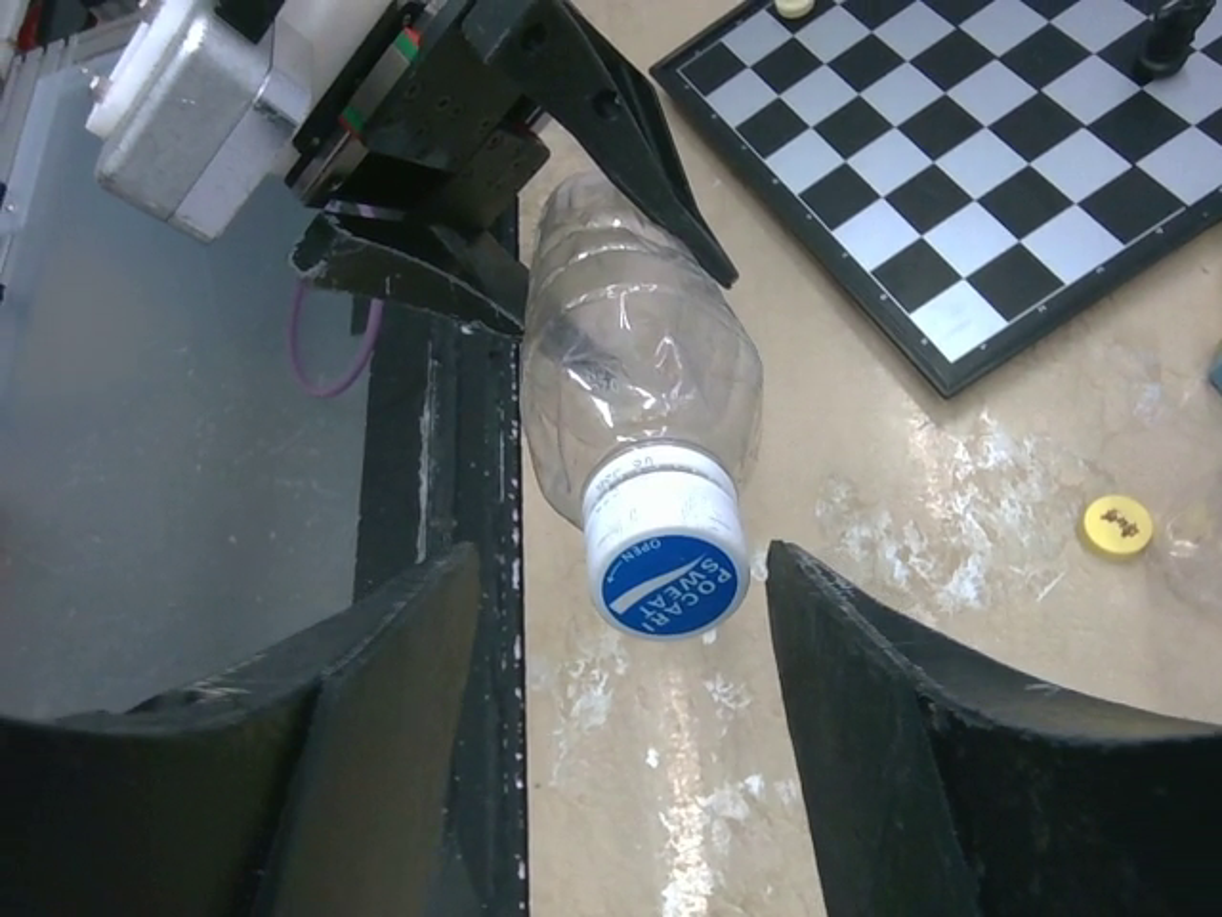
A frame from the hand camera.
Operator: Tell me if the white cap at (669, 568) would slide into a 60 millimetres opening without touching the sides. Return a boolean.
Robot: true
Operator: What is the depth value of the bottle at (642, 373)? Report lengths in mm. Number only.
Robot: 159
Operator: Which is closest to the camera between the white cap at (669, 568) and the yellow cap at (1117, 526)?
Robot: white cap
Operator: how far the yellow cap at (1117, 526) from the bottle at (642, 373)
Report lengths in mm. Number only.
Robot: 305
